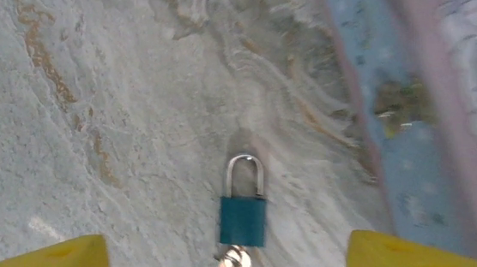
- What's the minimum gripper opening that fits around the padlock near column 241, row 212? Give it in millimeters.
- Around 24 mm
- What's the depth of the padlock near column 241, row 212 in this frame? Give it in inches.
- Around 6.9 in
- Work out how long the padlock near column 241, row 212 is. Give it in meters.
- Around 0.048 m
